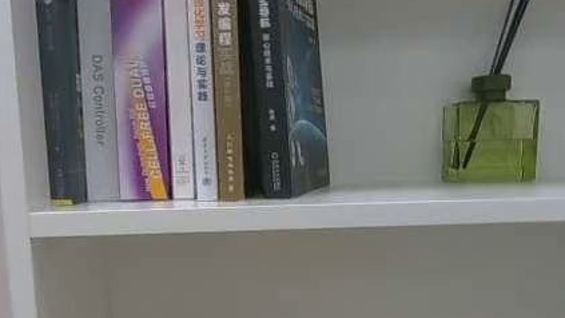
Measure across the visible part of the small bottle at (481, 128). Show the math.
True span ~ 10.0 cm
Opposite edges: (444, 128), (537, 128)
Span in the image = 537 - 444 = 93 px
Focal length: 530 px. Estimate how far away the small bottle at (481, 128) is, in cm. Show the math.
Depth = focal length * true span / span in the image = 530 * 10.0 / 93 = 57.0 cm
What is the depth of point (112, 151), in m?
0.448
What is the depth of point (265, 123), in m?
0.423
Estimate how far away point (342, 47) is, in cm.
59.8
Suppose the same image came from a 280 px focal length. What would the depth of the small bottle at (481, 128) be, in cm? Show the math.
Depth = focal length * true span / span in the image = 280 * 10.0 / 93 = 30.1 cm
